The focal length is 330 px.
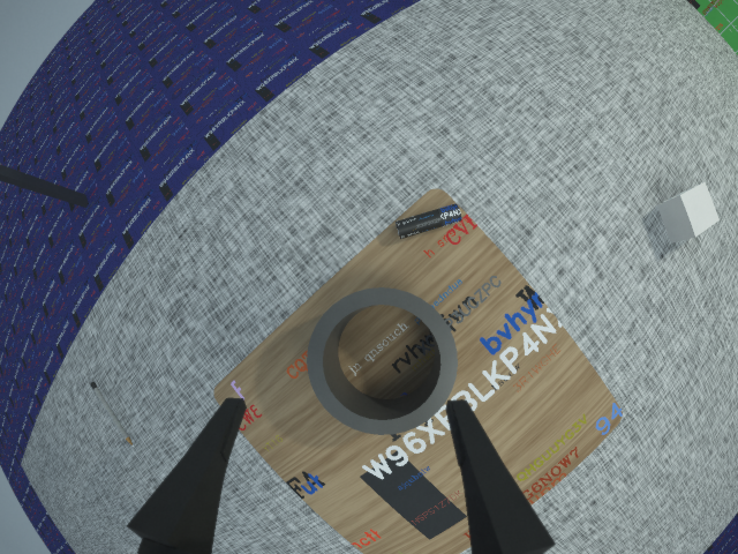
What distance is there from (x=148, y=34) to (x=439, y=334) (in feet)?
8.615

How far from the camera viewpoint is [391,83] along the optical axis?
26.9 centimetres

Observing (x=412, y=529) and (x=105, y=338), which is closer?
(x=412, y=529)

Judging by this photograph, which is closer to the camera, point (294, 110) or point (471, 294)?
point (471, 294)

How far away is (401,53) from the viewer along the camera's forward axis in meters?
0.271

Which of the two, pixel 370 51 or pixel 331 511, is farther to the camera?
pixel 370 51

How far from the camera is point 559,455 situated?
224 mm

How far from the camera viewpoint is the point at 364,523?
240 mm

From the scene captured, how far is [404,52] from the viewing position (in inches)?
10.64

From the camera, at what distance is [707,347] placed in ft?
0.683

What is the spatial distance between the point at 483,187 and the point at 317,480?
0.948 ft

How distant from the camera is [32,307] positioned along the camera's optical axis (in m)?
1.398

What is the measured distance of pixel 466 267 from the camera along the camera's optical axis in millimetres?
248

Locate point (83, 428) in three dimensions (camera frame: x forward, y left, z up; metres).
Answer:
(0.289, 0.386, -0.205)

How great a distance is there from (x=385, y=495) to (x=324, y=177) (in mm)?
281

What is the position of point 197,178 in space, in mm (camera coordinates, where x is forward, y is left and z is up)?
(286, 171, 98)

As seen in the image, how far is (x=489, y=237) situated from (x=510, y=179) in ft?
0.180
